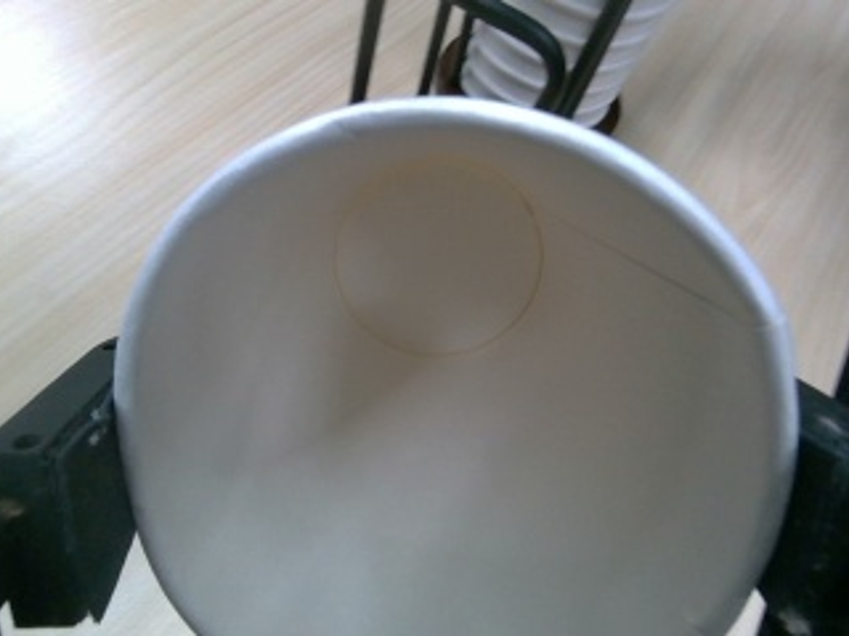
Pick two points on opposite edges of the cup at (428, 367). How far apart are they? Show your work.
Physical size ≈ 8.0 cm
Endpoints: (118, 367), (791, 367)
Size in pixels = 791 - 118 = 673 px
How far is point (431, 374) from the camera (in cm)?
13.6
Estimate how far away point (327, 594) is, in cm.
9.3
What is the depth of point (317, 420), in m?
0.115
